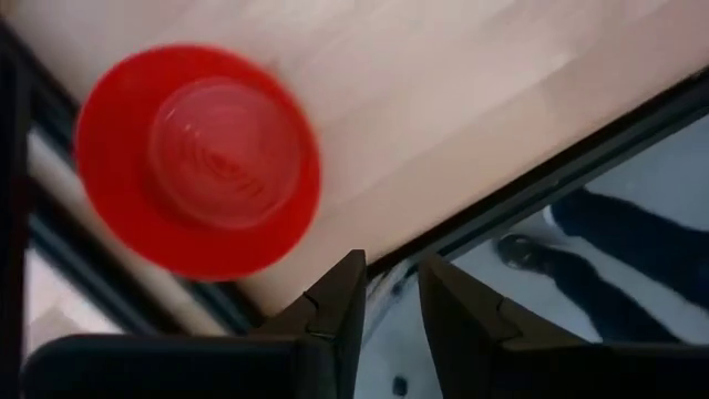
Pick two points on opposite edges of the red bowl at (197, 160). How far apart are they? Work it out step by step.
True size ≈ 12.6 cm
Opposite edges: (138, 252), (259, 70)
Apparent size = √((259 − 138)² + (252 − 70)²) = 219 px
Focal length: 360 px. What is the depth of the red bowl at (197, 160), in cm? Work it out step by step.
Depth = focal length × true size ÷ apparent size = 360 × 12.6 ÷ 219 = 20.7 cm
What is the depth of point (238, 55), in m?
0.207
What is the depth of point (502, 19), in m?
0.210
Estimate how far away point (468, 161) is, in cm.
23.9
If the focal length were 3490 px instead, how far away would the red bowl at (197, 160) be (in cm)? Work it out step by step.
Depth = focal length × true size ÷ apparent size = 3490 × 12.6 ÷ 219 = 200.8 cm
